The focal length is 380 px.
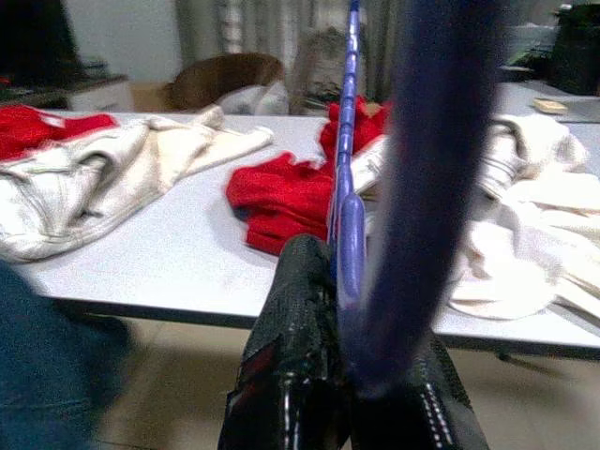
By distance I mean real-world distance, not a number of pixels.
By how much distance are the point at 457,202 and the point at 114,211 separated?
0.439 metres

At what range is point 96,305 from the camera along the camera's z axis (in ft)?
1.080

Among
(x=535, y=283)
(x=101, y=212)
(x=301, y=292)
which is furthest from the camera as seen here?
(x=101, y=212)

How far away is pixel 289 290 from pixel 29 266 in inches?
15.90

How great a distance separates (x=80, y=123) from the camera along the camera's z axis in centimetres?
65.3

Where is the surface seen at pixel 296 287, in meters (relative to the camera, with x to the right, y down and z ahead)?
(0.000, 0.012, 0.070)

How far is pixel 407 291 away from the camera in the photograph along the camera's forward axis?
62 mm

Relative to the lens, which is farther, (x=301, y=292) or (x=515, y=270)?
(x=515, y=270)

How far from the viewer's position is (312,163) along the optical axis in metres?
0.458

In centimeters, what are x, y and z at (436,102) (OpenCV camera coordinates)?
(2.2, -1.9, 6.0)

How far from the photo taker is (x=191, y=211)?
0.467 meters

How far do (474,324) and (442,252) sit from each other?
266 millimetres

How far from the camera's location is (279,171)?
0.444 metres

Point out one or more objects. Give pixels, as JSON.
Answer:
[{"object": "blue hanger", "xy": [349, 140]}]

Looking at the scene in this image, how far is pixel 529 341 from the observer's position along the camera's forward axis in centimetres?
27.6

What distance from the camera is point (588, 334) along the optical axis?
0.276 meters

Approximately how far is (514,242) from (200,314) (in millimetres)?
271

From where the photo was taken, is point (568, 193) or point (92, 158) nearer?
point (568, 193)
